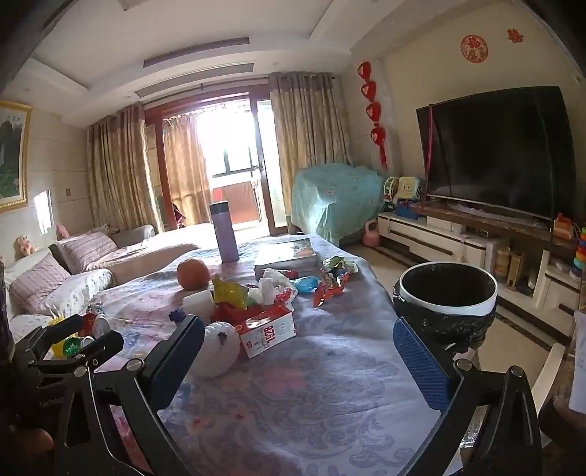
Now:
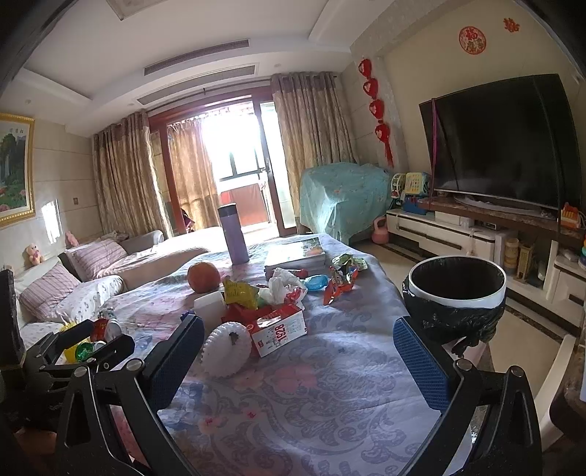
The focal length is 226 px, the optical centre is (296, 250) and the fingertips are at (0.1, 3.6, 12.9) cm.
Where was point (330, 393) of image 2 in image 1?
[319, 396]
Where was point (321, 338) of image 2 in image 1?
[310, 340]
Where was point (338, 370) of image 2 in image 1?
[327, 373]
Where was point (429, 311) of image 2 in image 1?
[419, 316]
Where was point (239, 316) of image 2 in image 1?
[228, 315]
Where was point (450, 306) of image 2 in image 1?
[440, 313]
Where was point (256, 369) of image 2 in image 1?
[244, 370]
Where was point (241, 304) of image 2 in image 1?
[231, 303]
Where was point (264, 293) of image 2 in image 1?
[254, 293]
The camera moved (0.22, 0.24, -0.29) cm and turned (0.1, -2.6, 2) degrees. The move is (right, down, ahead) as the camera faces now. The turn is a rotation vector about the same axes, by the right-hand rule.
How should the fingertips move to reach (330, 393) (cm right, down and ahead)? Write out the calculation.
In image 1: (319, 396)
Lens distortion: too large to triangulate
Estimated depth: about 21.3 cm
Right of the camera: about 3.8 cm
Down from the camera: about 15.9 cm
Offset = (right, down, depth) - fingertips = (3.8, 15.9, 21.3) - (0.1, 3.6, 12.9) = (3.7, 12.3, 8.4) cm
Between the fingers? no
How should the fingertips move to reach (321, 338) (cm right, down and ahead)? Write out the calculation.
In image 1: (310, 340)
Lens distortion: small
With the camera's turn undone = (310, 340) rotated by (-0.1, 2.6, -2) degrees = (324, 340)
Shift in x = 324 - 321 = 3 px, too small to triangulate
Estimated depth: about 30.2 cm
Right of the camera: about 3.5 cm
Down from the camera: about 12.4 cm
Offset = (right, down, depth) - fingertips = (3.5, 12.4, 30.2) - (0.1, 3.6, 12.9) = (3.4, 8.8, 17.3) cm
Between the fingers? no
